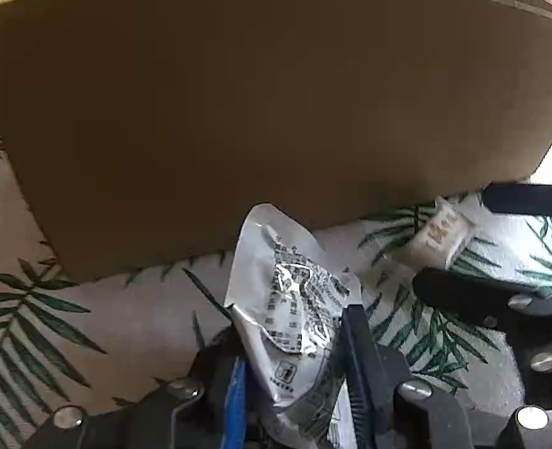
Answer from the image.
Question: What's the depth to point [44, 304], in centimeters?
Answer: Point [44, 304] sits about 14.5 centimeters away.

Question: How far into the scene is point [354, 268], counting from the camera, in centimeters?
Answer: Its depth is about 17.4 centimeters.

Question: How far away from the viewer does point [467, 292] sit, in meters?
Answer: Depth: 0.126 meters.

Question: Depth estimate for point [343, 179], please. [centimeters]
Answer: It's roughly 16.2 centimeters from the lens.

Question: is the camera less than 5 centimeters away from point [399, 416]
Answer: No

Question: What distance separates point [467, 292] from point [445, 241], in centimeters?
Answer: Straight line: 4.7 centimeters.

